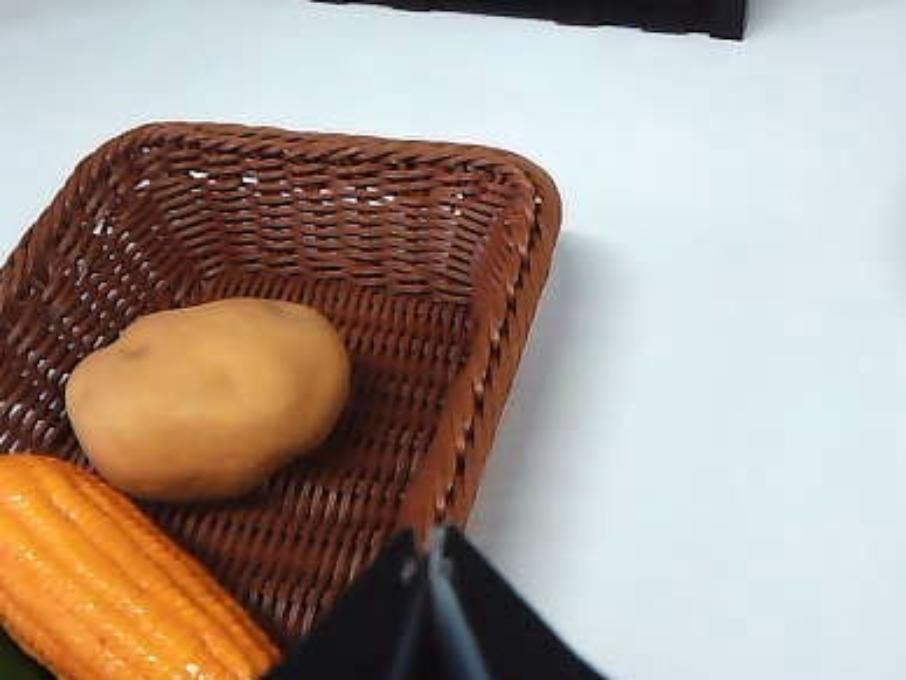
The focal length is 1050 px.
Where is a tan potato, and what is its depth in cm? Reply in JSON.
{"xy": [206, 396], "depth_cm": 32.8}
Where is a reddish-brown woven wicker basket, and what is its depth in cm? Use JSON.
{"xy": [486, 295], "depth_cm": 36.9}
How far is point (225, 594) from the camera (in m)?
0.313
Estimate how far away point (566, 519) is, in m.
0.366
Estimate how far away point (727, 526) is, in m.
0.356
